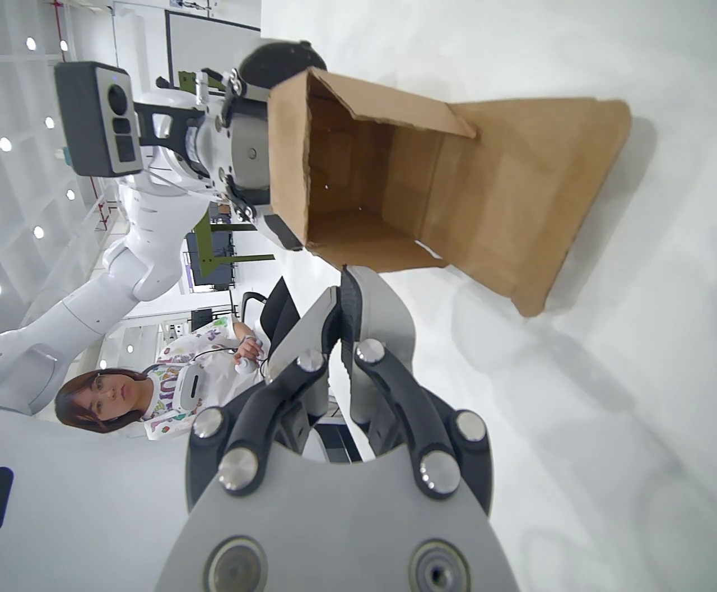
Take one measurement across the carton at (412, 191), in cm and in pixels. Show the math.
Physical size ~ 16.6 cm
Endpoints: (270, 176), (590, 210)
Size in pixels = sqrt((590 - 270)**2 + (210 - 176)**2) = 322 px
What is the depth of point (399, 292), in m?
0.214
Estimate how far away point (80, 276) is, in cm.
523.9
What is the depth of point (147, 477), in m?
0.356
